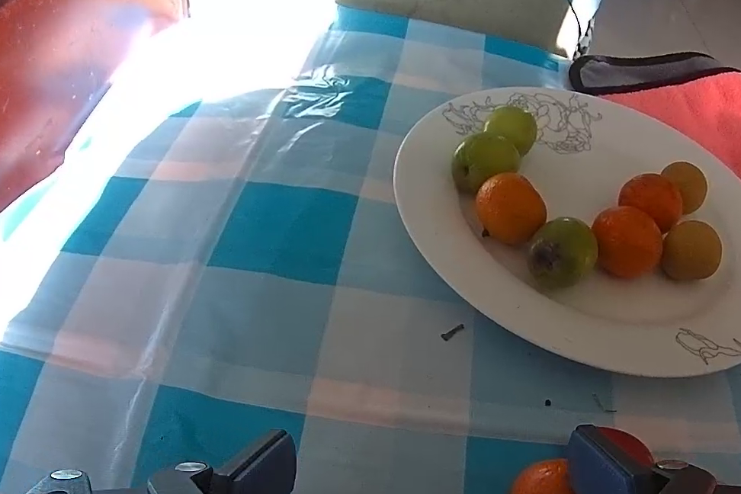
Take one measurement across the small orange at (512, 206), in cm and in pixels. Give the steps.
Real size ≈ 2.8 cm
Edges: (483, 227), (536, 190)
Apparent size = √((536 − 483)² + (227 − 190)²) = 65 px
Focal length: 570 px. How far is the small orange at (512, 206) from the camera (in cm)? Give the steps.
Depth = focal length × real size / apparent size = 570 × 2.8 / 65 = 24.6 cm
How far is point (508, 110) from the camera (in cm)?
28.2
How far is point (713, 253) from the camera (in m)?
0.239
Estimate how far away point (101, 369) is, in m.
0.189
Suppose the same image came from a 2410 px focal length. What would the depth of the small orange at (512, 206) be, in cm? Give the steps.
Depth = focal length × real size / apparent size = 2410 × 2.8 / 65 = 103.8 cm
